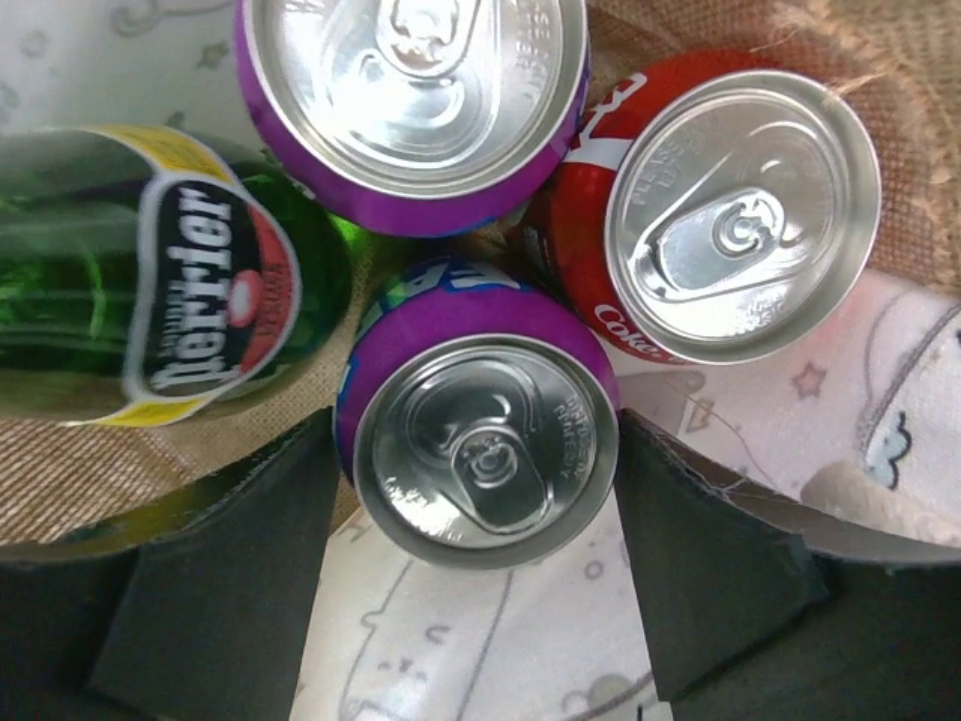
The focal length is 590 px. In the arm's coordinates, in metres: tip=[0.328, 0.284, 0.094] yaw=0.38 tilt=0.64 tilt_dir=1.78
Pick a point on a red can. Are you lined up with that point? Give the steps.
Red can: pixel (559, 233)
Going straight down, the gripper lands at: (473, 428)
Error right in the picture ≈ 0.014 m
Error up in the picture ≈ 0.049 m
Picture right, in the arm's axes = (cos(yaw), sin(yaw)) = (cos(0.38), sin(0.38)) = (0.929, 0.371)
Picture up, in the arm's axes = (-sin(yaw), cos(yaw)) = (-0.371, 0.929)
Move = error right × picture right + error up × picture up = 0.014 × (0.929, 0.371) + 0.049 × (-0.371, 0.929) = (-0.005, 0.051) m
New position = tip + move = (0.328, 0.284) + (-0.005, 0.051) = (0.323, 0.335) m
Length of the move = √((-0.005)² + 0.051²) = 0.051 m
Lined up (within 0.02 m)? 0.051 ≥ 0.02, so no
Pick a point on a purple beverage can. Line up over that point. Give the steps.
Purple beverage can: pixel (422, 113)
Going straight down, the gripper lands at: (473, 428)
Error right in the picture ≈ -0.012 m
Error up in the picture ≈ 0.069 m
Picture right, in the arm's axes = (cos(yaw), sin(yaw)) = (cos(0.38), sin(0.38)) = (0.929, 0.371)
Picture up, in the arm's axes = (-sin(yaw), cos(yaw)) = (-0.371, 0.929)
Move = error right × picture right + error up × picture up = -0.012 × (0.929, 0.371) + 0.069 × (-0.371, 0.929) = (-0.037, 0.060) m
New position = tip + move = (0.328, 0.284) + (-0.037, 0.060) = (0.291, 0.344) m
Length of the move = √((-0.037)² + 0.060²) = 0.070 m
Already lined up (within 0.02 m)? 0.070 ≥ 0.02, so no
